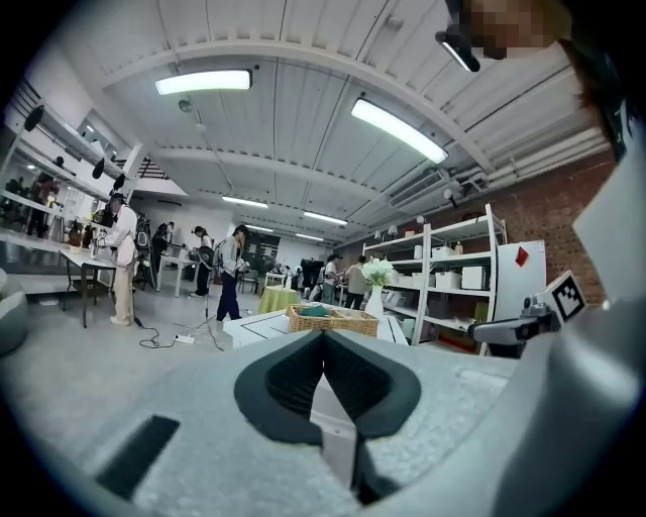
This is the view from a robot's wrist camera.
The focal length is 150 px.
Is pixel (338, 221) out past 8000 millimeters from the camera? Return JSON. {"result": false}
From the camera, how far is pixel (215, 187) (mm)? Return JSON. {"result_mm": 3675}
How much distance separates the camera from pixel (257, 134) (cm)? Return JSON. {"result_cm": 193.9}
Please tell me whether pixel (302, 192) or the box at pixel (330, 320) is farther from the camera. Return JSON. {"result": "pixel (302, 192)"}
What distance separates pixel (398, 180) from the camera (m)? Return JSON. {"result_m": 2.442}
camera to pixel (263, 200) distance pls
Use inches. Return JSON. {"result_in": 170.3}
